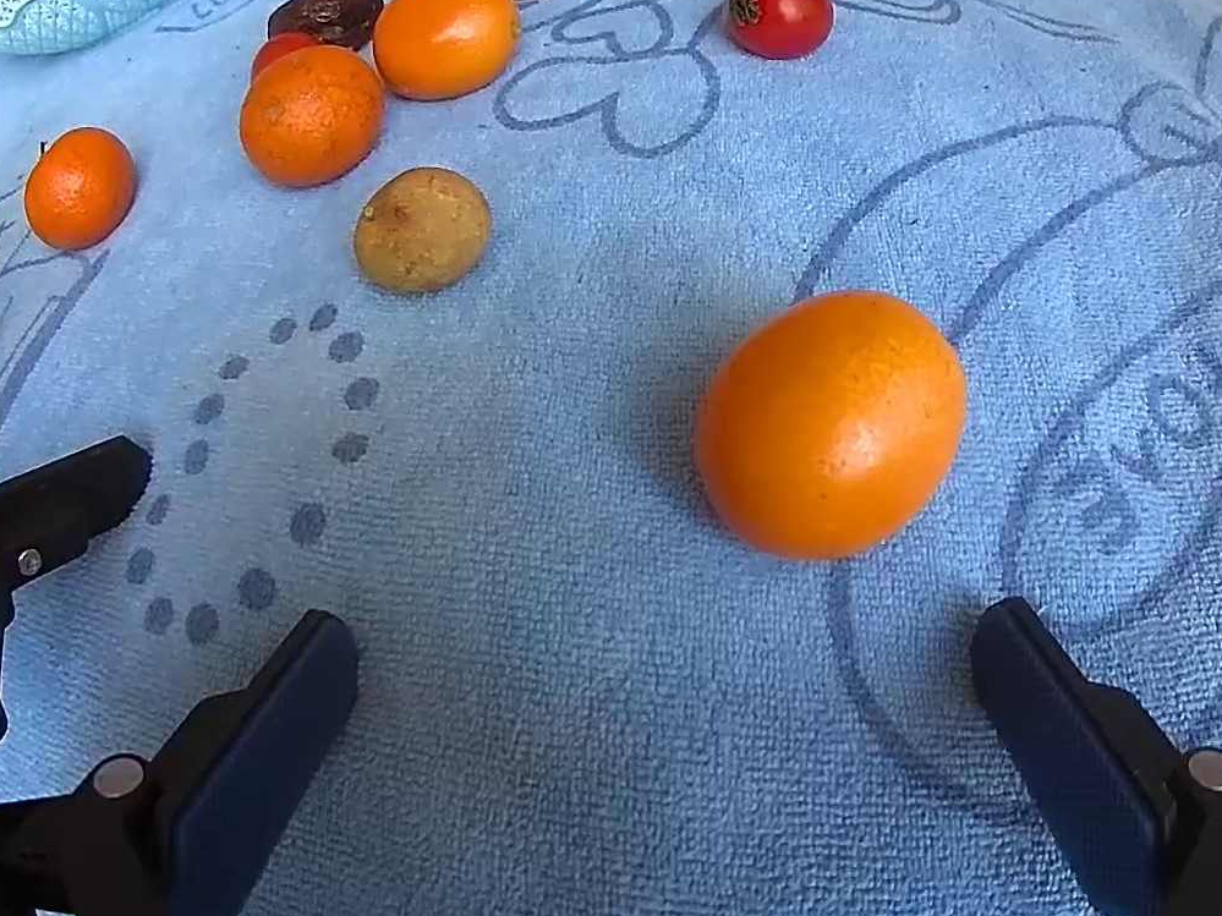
If a robot used the large orange seen at (829, 423)'s position as its estimate of where the oval orange fruit seen at (449, 31) is, which way would that estimate be off in the image, left or right?
A: left
B: right
B: right
If the large orange seen at (829, 423) got shoved toward the oval orange fruit seen at (449, 31), would it move to the right from the camera's view?
A: yes
B: no
B: no
If the oval orange fruit seen at (449, 31) and the large orange seen at (829, 423) were lined up directly in front of the lens without changing how far each is from it, which would stay fully visible, the large orange seen at (829, 423) or the oval orange fruit seen at (449, 31)?
A: the oval orange fruit
B: the large orange
B: the large orange
Moving at the same steady speed straight from the camera, which could the gripper reach last, the large orange seen at (829, 423) or the oval orange fruit seen at (449, 31)?
A: the oval orange fruit
B: the large orange
A: the oval orange fruit
